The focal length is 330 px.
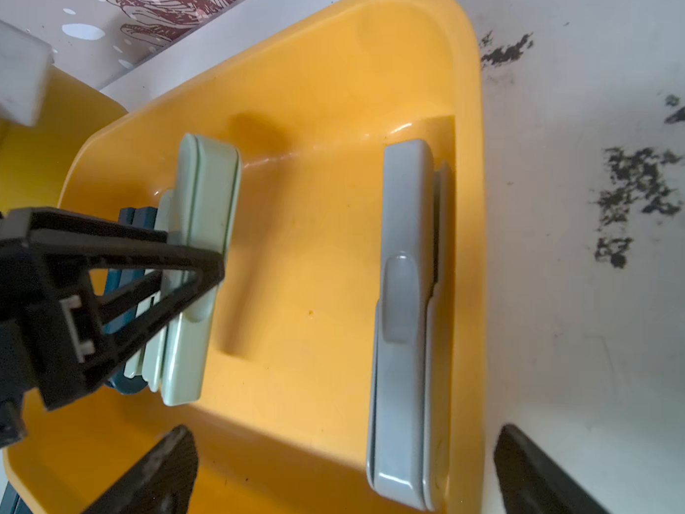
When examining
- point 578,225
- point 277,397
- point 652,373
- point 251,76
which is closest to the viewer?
point 652,373

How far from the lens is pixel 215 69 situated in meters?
0.185

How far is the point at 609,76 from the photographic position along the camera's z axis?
144 mm

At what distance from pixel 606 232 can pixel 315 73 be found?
0.146 m

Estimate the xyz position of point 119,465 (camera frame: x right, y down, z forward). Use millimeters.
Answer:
(-162, 141, 244)

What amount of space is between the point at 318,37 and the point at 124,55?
1.679 ft

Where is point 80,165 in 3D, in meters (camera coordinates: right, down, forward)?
(-0.223, -0.072, 0.283)

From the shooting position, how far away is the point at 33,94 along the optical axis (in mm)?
127

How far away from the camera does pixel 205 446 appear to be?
0.233 m

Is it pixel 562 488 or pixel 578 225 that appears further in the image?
pixel 578 225

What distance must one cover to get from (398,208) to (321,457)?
0.434 ft

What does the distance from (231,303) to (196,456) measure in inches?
6.03

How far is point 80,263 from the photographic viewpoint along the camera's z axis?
5.33 inches

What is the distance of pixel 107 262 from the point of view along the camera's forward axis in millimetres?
141

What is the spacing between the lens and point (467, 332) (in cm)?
8.9

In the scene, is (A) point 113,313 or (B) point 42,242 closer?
(B) point 42,242

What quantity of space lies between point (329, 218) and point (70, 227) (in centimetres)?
13.6

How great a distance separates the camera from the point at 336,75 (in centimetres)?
16.3

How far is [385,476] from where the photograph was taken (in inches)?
5.19

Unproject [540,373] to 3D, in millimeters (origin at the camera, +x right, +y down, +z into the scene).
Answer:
(82, 45, 138)

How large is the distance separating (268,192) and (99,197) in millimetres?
174

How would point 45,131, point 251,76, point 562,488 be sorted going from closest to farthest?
point 562,488
point 251,76
point 45,131

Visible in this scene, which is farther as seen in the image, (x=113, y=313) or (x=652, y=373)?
(x=113, y=313)
